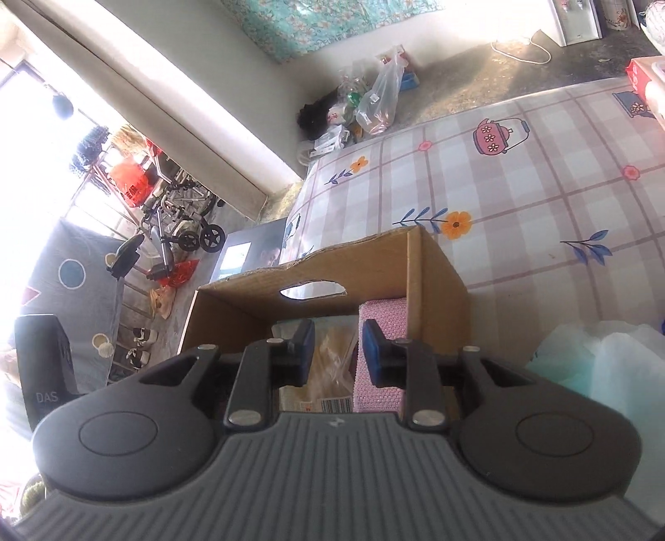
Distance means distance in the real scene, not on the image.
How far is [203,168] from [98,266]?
4.480 ft

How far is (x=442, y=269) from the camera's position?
8.34 inches

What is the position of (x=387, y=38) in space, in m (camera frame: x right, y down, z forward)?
(0.260, -1.159, 1.346)

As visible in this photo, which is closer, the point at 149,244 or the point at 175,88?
the point at 175,88

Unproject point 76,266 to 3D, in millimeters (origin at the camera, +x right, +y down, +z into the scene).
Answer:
(-2019, 80, 1769)

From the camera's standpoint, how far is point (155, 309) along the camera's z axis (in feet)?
6.80

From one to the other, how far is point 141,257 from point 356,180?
2338 millimetres

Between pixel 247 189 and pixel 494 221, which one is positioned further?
pixel 247 189

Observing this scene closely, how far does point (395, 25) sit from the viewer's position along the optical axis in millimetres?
1270

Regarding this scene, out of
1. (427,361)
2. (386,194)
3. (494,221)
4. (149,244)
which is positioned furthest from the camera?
(149,244)

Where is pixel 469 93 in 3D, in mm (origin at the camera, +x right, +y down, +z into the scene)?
(569, -707, 1135)

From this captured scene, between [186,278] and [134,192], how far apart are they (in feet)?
2.38

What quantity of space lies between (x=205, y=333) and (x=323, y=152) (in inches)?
53.96

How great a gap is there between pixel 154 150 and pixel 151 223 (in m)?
0.55

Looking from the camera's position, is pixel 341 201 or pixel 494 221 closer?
pixel 494 221

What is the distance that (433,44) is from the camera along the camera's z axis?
1327 mm

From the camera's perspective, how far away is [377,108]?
1.32 metres

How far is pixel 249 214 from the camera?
168.3 centimetres

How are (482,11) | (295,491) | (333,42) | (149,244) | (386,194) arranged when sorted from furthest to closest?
(149,244) > (333,42) > (482,11) > (386,194) > (295,491)

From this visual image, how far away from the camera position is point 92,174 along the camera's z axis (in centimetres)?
187.5

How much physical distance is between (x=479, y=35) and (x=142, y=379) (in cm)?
181.3

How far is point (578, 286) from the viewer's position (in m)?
0.21

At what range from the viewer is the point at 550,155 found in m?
0.28
